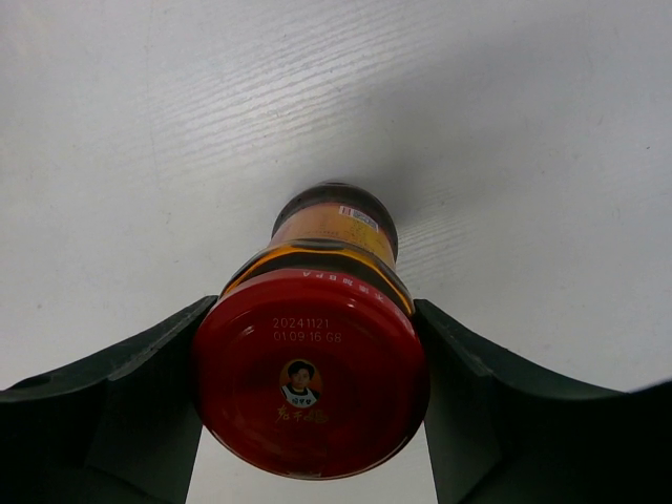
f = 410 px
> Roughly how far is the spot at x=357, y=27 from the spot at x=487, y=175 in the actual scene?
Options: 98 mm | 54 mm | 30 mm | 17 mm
98 mm
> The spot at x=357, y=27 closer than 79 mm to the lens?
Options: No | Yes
No
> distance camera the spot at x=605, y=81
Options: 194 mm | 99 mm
194 mm
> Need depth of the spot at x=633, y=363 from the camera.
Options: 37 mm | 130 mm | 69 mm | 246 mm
246 mm
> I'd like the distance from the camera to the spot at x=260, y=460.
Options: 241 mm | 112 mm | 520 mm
112 mm
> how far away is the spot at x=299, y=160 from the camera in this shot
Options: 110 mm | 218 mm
218 mm
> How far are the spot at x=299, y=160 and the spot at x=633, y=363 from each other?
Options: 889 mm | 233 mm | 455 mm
233 mm
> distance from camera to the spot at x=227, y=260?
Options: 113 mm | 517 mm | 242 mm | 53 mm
242 mm
